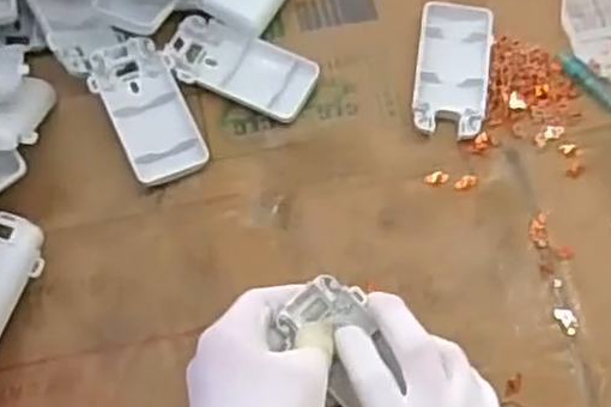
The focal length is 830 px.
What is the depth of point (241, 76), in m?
0.527
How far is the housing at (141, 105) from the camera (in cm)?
52.0
